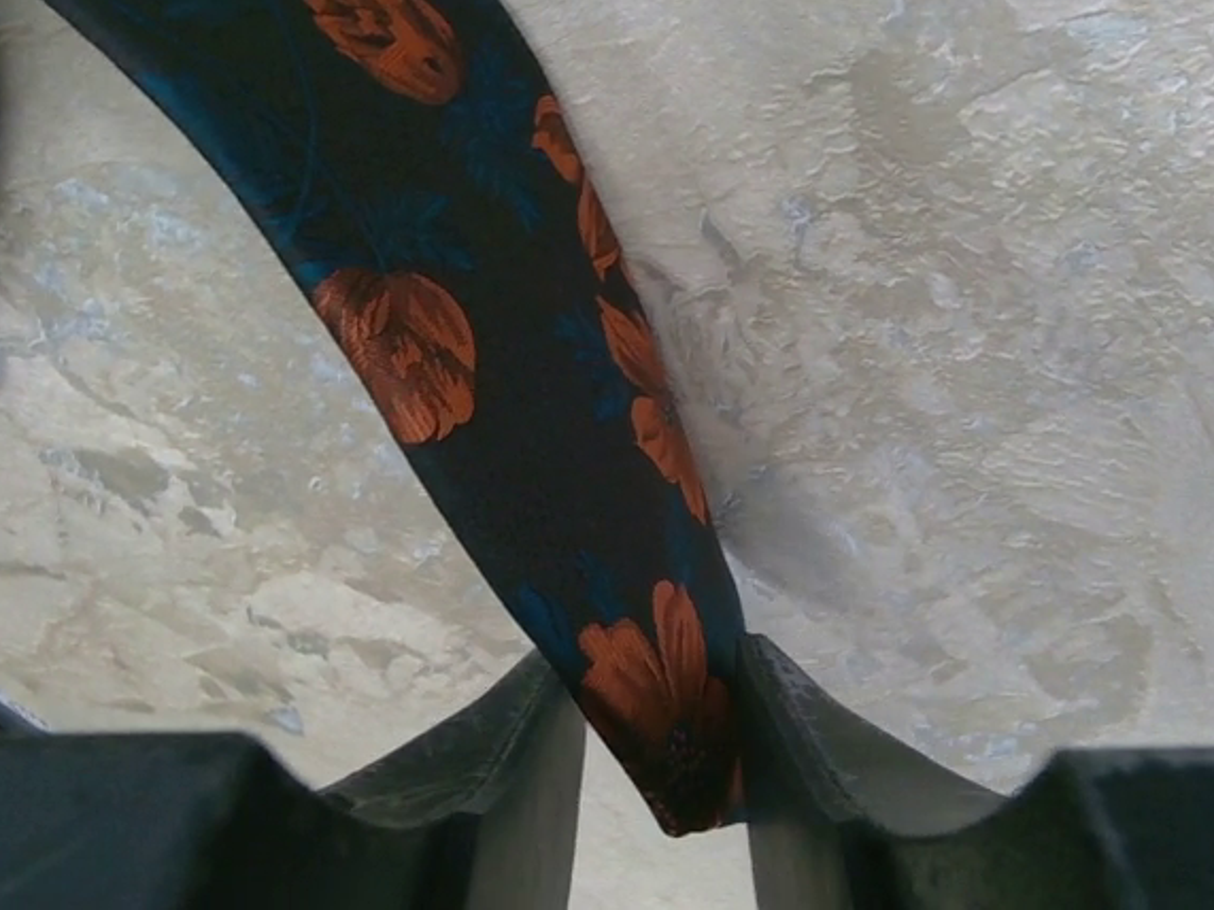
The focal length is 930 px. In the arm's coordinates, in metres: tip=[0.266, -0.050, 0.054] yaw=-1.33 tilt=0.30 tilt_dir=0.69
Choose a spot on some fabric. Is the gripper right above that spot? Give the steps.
Fabric: pixel (290, 7)
Where the gripper would land: (658, 639)
Error right in the picture ≈ -0.049 m
Error up in the picture ≈ 0.091 m
Picture right, in the arm's axes = (cos(yaw), sin(yaw)) = (cos(-1.33), sin(-1.33)) = (0.238, -0.971)
Picture up, in the arm's axes = (-sin(yaw), cos(yaw)) = (0.971, 0.238)
Move = error right × picture right + error up × picture up = -0.049 × (0.238, -0.971) + 0.091 × (0.971, 0.238) = (0.077, 0.069) m
Target = tip + move = (0.266, -0.050) + (0.077, 0.069) = (0.343, 0.019) m
Length of the move = √(0.077² + 0.069²) = 0.103 m
Lined up (within 0.02 m)? 0.103 ≥ 0.02, so no
